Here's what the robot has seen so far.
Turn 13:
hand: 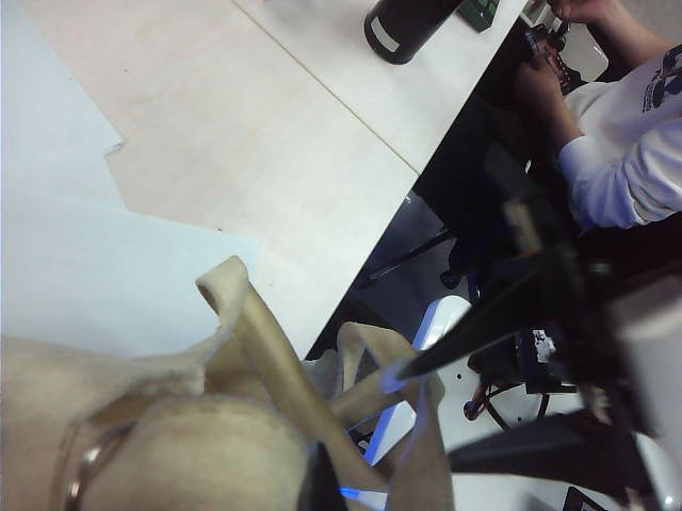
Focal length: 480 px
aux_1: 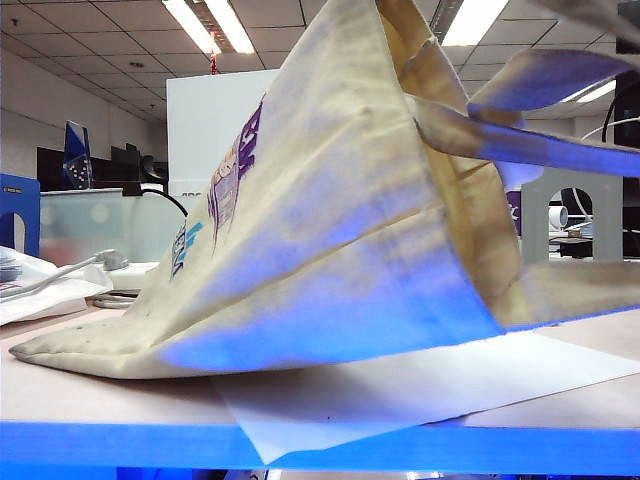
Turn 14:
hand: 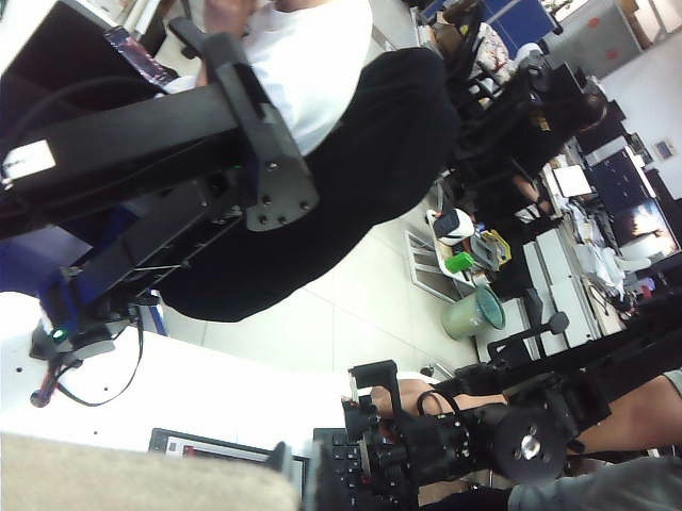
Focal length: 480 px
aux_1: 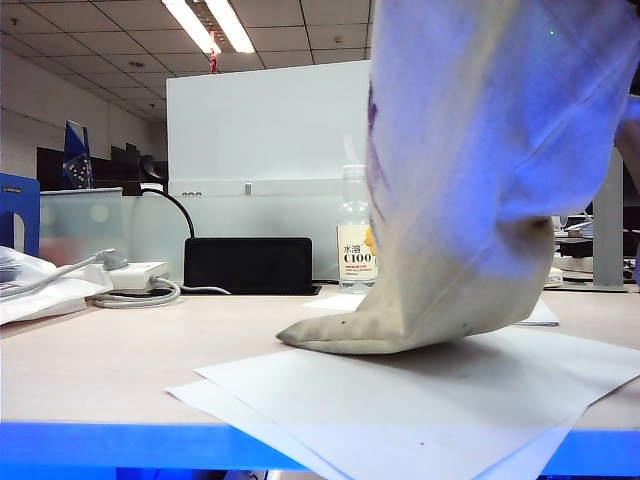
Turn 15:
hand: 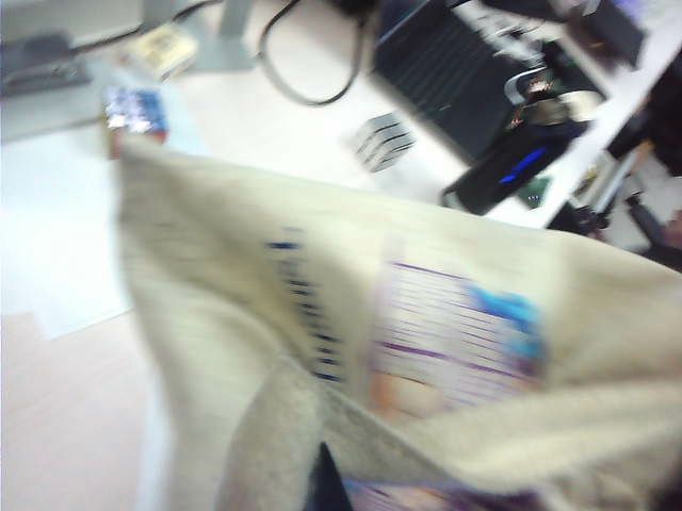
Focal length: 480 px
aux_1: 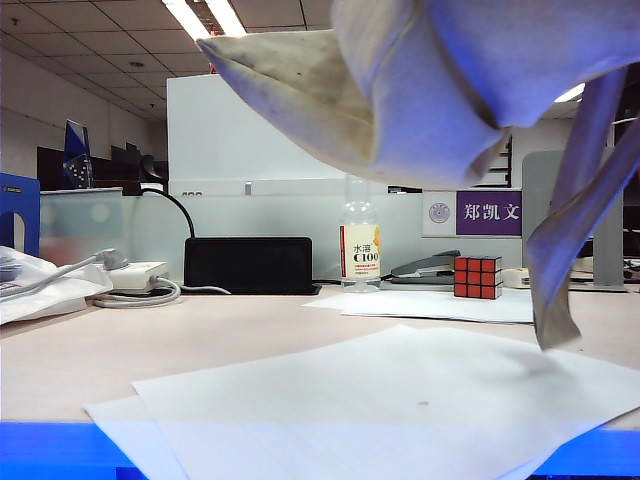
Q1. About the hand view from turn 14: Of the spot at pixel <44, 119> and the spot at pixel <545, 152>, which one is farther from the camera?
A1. The spot at pixel <545, 152>.

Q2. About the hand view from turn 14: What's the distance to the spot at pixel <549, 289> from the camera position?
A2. 280.5 cm.

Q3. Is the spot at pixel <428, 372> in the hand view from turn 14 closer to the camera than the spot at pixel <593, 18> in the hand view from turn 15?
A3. No.

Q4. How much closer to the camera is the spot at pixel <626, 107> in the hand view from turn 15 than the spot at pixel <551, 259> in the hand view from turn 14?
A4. 165.5 cm.

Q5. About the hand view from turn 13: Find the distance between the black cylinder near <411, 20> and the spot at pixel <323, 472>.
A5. 55.4 cm.

